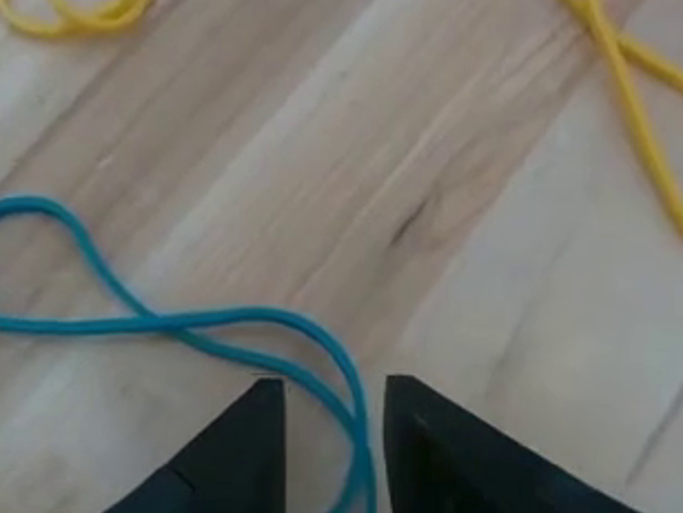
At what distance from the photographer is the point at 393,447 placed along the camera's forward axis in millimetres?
98

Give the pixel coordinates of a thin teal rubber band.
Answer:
(225, 332)

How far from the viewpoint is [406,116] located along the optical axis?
0.14m

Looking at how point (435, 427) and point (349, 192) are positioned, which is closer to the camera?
point (435, 427)

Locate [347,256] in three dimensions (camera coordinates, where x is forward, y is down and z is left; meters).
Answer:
(0.131, 0.000, -0.001)

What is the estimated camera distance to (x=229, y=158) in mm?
136

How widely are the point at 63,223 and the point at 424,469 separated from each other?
0.269 feet

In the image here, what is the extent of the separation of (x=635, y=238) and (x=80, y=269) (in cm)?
10.1

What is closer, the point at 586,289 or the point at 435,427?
the point at 435,427

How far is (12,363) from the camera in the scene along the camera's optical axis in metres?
0.12

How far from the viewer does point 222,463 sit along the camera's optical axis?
0.07m

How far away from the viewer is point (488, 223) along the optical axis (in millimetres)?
135

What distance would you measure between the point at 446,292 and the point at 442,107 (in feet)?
0.12

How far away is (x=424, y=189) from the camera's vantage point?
13.6 cm

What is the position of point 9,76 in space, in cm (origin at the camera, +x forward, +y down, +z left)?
(14.0, -3.6, 6.7)

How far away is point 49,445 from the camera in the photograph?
0.12 meters

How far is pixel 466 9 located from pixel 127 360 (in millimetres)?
98
